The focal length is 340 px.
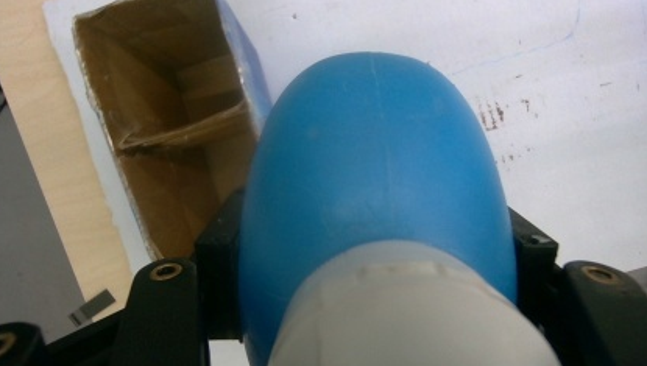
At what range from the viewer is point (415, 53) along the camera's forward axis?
1.295 feet

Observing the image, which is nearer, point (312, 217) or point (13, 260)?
point (312, 217)

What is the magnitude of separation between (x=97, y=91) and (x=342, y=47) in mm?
255

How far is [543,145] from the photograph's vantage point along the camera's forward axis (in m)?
0.409

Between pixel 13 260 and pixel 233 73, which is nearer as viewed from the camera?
pixel 233 73

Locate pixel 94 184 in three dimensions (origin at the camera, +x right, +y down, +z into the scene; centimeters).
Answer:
(-28.5, 0.2, 41.7)

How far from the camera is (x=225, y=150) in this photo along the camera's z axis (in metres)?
0.399

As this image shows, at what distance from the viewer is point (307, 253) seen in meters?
0.068

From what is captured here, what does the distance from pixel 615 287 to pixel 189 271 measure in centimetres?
8.4

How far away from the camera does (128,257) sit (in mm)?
428

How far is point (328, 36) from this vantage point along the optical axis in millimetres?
391

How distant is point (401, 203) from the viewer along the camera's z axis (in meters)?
0.069

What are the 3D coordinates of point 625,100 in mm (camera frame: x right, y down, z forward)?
(364, -99, 405)

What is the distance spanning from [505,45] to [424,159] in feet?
1.335

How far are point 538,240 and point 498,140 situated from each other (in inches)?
14.59

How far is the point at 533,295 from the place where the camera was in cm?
7.9

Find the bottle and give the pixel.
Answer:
(373, 176)

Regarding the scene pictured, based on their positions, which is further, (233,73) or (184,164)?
(233,73)
